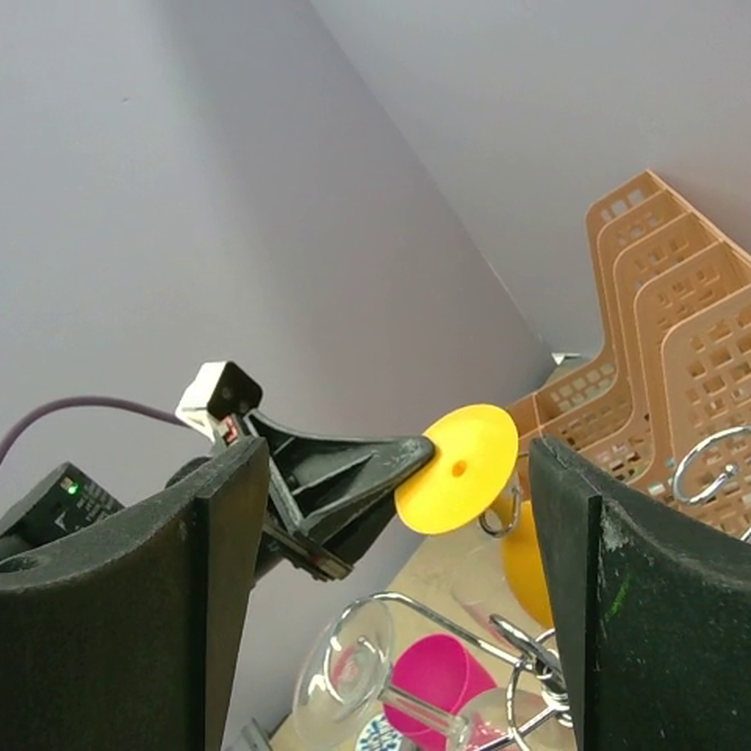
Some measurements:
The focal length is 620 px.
Suppose you drive the end effector forward by 50 cm. Would you still come up short of the organiser near (703, 355)?
A: No
B: Yes
A
Quick one: lateral offset from the jaws to the organiser near (703, 355)?
A: right: 22.1 cm
B: left: 22.1 cm
A
